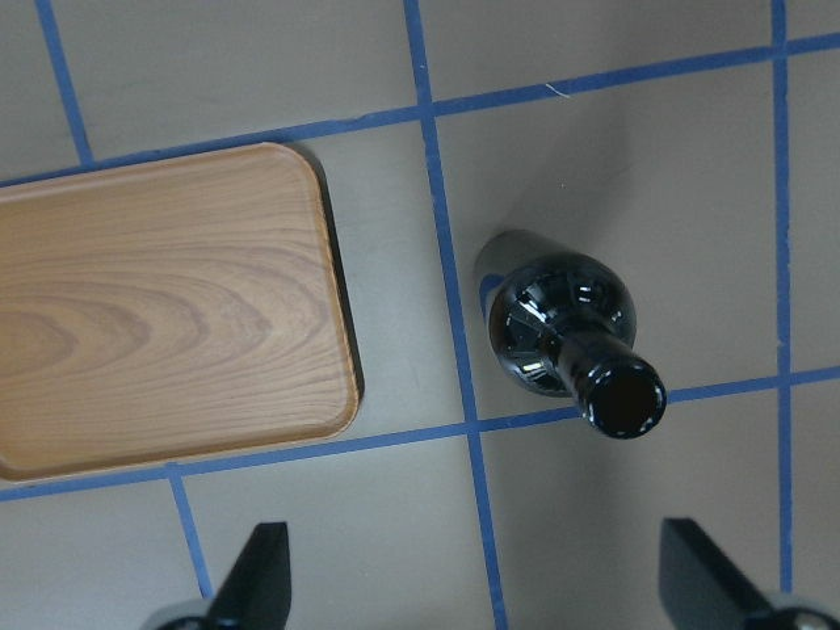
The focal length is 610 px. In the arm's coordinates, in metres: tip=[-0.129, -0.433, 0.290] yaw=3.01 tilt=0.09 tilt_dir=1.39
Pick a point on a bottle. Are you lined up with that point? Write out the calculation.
Bottle: at (558, 311)
Spot straight below the gripper: (444, 313)
Offset right in the picture ≈ 0.049 m
Offset up in the picture ≈ 0.036 m
Picture right, in the arm's axes = (cos(yaw), sin(yaw)) = (cos(3.01), sin(3.01)) = (-0.991, 0.131)
Picture up, in the arm's axes = (-sin(yaw), cos(yaw)) = (-0.131, -0.991)
Move = offset right · picture right + offset up · picture up = 0.049 · (-0.991, 0.131) + 0.036 · (-0.131, -0.991) = (-0.053, -0.029) m
Goal = tip + move = (-0.129, -0.433) + (-0.053, -0.029) = (-0.182, -0.462) m
Distance to move = √((-0.053)² + (-0.029)²) = 0.060 m
Lined up (within 0.02 m)? 0.060 ≥ 0.02, so no
